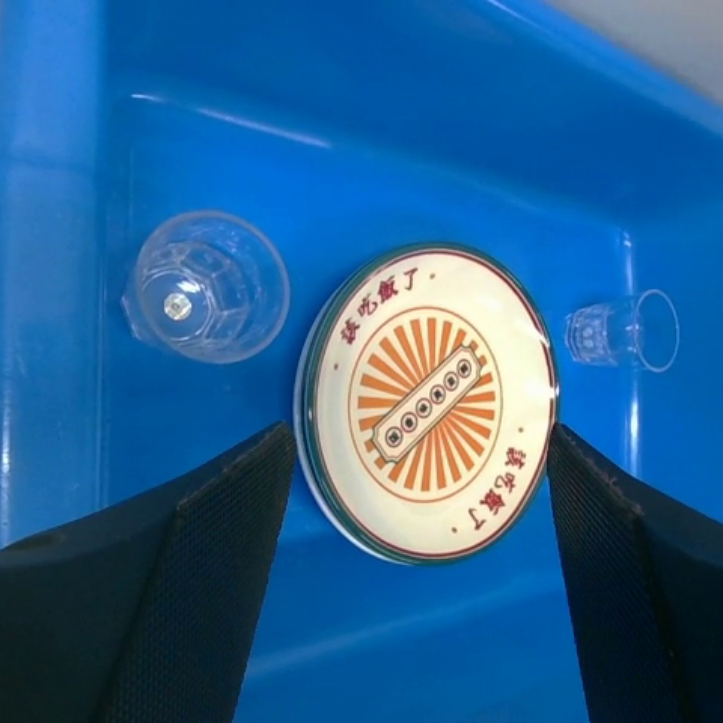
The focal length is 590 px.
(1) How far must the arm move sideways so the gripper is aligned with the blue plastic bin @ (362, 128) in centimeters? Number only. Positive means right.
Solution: -4.4
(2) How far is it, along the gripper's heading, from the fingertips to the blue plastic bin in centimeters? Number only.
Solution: 25.2
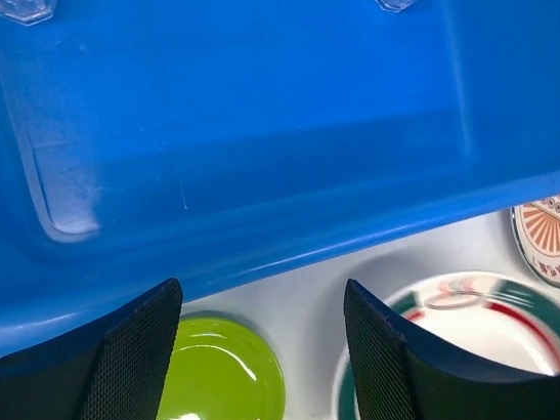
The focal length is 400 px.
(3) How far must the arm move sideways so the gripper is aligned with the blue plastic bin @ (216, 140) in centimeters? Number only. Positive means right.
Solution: -4.7
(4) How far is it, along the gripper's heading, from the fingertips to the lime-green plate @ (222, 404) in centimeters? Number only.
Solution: 2.7
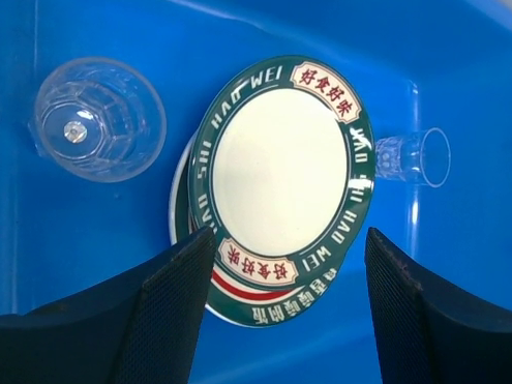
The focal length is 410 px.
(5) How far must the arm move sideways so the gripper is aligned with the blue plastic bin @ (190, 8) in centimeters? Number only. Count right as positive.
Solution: -8.3
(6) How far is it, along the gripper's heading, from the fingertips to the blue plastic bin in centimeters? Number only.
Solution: 22.0
